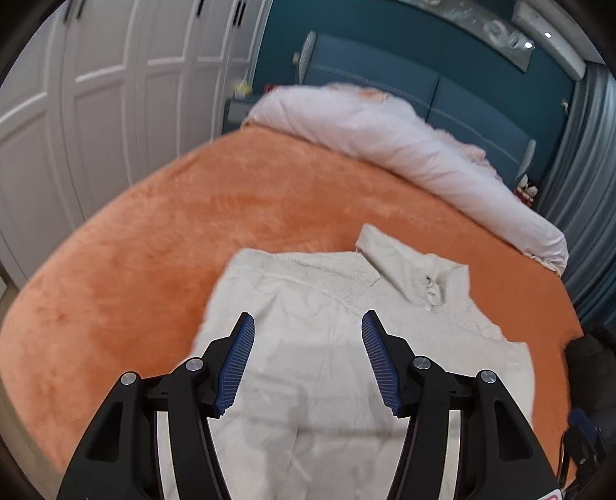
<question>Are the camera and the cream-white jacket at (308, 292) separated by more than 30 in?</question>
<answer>nope</answer>
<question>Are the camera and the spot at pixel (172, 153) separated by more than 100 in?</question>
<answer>nope</answer>
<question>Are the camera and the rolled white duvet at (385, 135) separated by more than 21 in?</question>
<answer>yep</answer>
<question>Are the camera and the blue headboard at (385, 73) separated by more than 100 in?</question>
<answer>nope</answer>
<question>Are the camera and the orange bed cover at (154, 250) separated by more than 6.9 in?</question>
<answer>yep</answer>
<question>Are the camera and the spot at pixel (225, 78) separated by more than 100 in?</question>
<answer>nope</answer>
